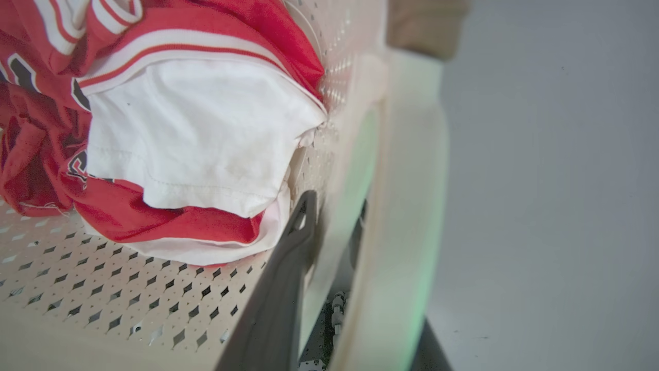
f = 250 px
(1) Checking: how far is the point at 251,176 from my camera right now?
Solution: roughly 19.3 centimetres
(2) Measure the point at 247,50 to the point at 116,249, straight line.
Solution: roughly 18.8 centimetres
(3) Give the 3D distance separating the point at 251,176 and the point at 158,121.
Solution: roughly 7.1 centimetres
